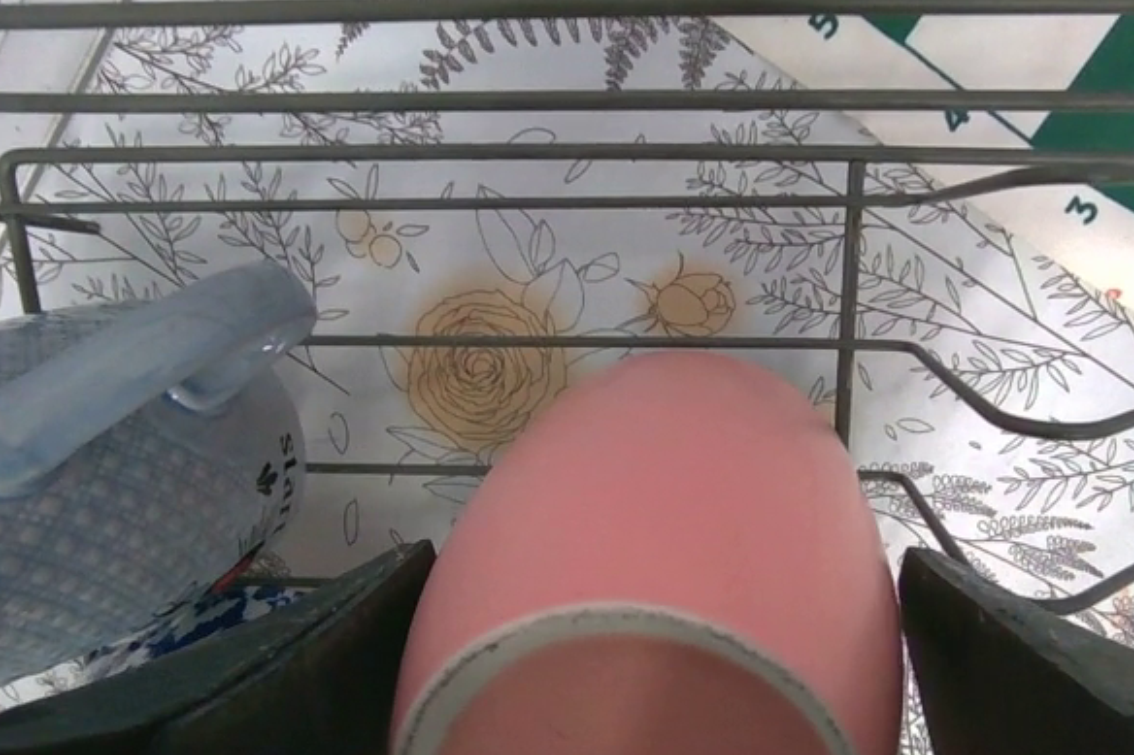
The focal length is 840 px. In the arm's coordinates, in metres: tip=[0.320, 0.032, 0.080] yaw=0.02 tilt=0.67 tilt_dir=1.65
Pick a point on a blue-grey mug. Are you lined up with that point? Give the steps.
Blue-grey mug: pixel (65, 472)
Going straight down, the gripper lands at: (665, 564)
Error right in the picture ~ -0.096 m
Error up in the picture ~ 0.020 m
Picture right, in the arm's axes = (cos(yaw), sin(yaw)) = (cos(0.02), sin(0.02)) = (1.000, 0.020)
Picture up, in the arm's axes = (-sin(yaw), cos(yaw)) = (-0.020, 1.000)
Move = error right * picture right + error up * picture up = -0.096 * (1.000, 0.020) + 0.020 * (-0.020, 1.000) = (-0.096, 0.018) m
Target = tip + move = (0.320, 0.032) + (-0.096, 0.018) = (0.224, 0.050) m
Length of the move = sqrt((-0.096)**2 + 0.018**2) = 0.098 m
Lined up (within 0.02 m)? 0.098 >= 0.02, so no
